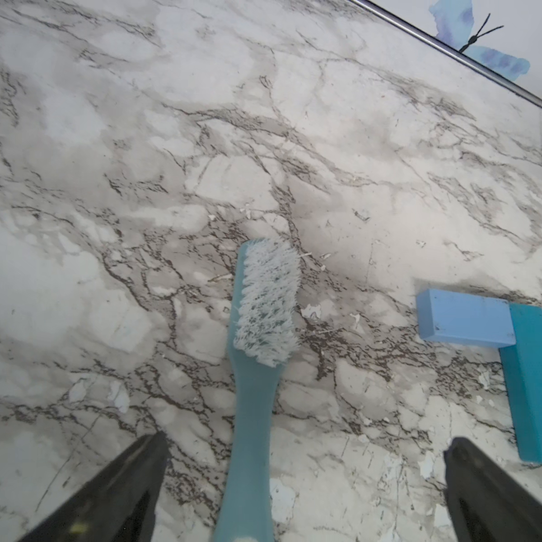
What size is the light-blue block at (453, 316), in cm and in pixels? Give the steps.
Actual size ≈ 6.4 cm
Endpoints: (418, 313), (511, 323)
Size in pixels = √((511 − 418)² + (323 − 313)²) = 94 px
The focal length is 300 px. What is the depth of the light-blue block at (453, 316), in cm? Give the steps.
Distance = focal length × actual size / size in pixels = 300 × 6.4 / 94 = 20.4 cm
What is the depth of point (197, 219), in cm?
18.8
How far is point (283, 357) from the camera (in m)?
0.157
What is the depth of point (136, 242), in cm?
17.3
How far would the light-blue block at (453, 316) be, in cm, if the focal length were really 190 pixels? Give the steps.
Distance = focal length × actual size / size in pixels = 190 × 6.4 / 94 = 12.9 cm
